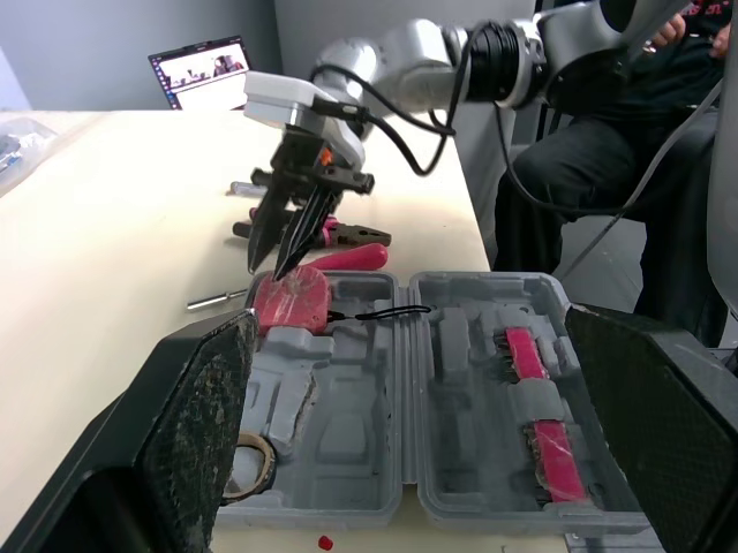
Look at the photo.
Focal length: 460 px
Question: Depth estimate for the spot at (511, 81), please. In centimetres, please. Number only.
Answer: 34.4

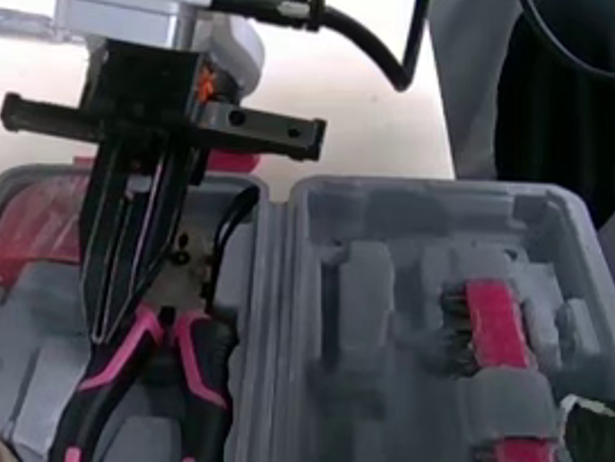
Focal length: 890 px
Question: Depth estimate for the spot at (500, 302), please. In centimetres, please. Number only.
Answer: 32.5

